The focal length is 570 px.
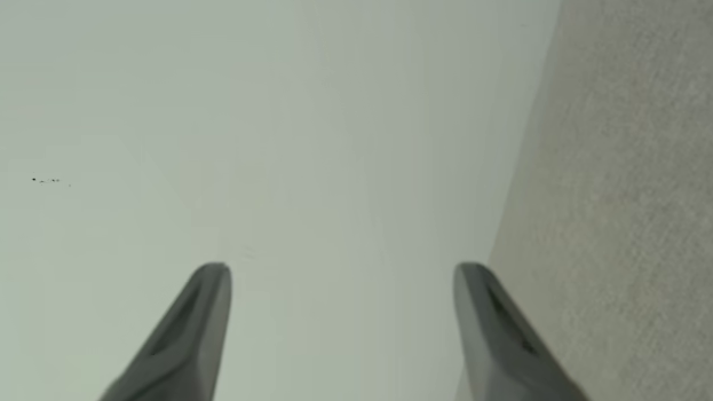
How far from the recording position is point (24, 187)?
0.685 metres

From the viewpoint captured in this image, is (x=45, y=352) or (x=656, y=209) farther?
(x=45, y=352)

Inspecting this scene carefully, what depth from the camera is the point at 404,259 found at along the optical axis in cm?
74.0

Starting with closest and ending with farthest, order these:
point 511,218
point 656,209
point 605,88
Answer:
1. point 656,209
2. point 605,88
3. point 511,218

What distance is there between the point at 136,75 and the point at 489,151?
40.6 centimetres

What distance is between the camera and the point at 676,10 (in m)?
0.237

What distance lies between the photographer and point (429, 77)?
2.023ft

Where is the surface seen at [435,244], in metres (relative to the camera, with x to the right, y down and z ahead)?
(0.102, 0.058, 0.726)

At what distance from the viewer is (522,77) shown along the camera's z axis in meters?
0.615

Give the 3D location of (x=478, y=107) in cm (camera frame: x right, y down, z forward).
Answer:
(13.4, -10.2, 63.3)

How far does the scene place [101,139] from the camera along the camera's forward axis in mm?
655

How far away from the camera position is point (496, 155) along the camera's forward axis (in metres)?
0.663

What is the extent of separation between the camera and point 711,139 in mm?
207

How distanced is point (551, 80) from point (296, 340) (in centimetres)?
56.1

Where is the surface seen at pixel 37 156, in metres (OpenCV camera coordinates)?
(-0.389, -0.054, 0.665)

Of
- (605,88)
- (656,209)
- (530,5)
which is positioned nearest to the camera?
(656,209)

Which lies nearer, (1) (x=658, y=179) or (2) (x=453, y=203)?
(1) (x=658, y=179)

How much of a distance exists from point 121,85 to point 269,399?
0.536 metres

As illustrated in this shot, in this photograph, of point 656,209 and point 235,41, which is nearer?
point 656,209

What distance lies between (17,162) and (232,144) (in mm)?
271

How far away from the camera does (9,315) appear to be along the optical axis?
2.595 ft

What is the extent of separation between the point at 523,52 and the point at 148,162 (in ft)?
1.456

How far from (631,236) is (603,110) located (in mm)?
75
